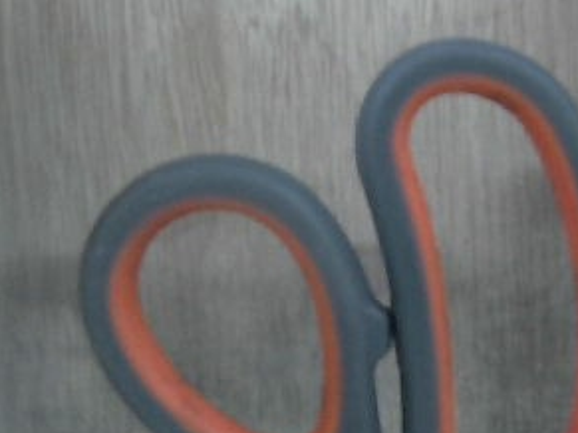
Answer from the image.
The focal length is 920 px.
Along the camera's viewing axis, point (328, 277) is 13.0 centimeters out.
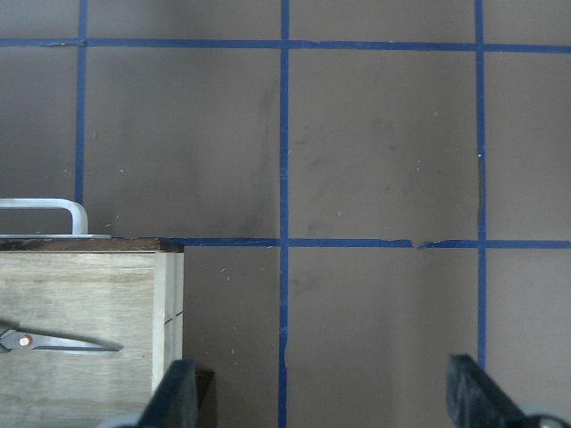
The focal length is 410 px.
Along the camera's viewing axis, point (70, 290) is 38.0 centimeters out.
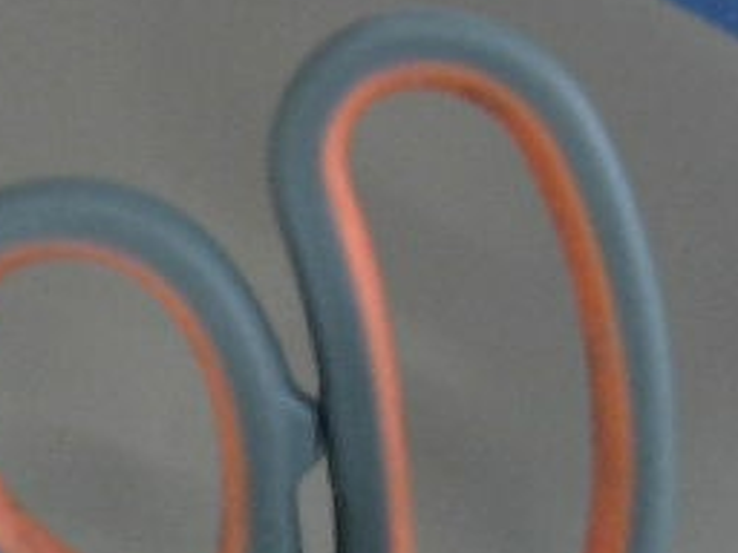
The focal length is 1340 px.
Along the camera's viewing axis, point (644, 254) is 17.7 centimeters out.
